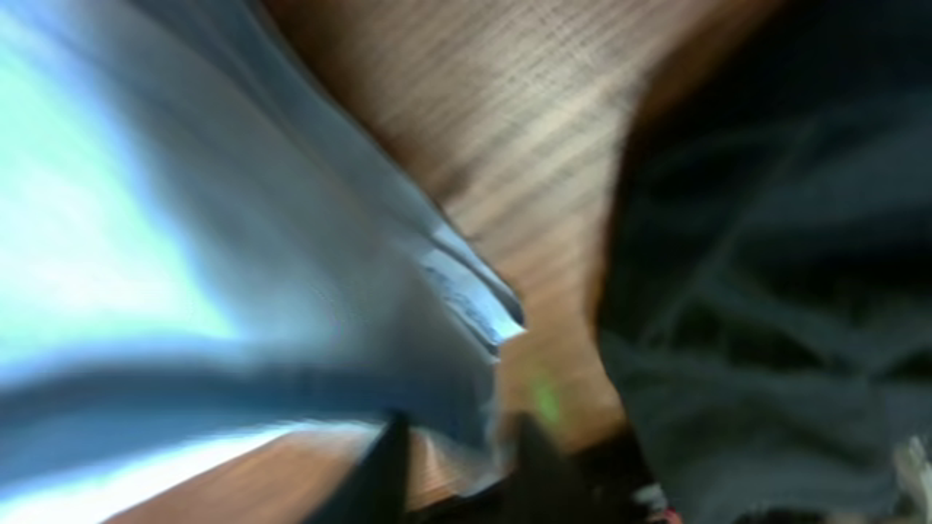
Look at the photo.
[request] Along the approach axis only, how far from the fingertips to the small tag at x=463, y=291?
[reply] 0.056 metres
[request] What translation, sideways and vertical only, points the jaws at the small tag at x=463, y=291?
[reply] Right 0.000 metres, then up 0.002 metres
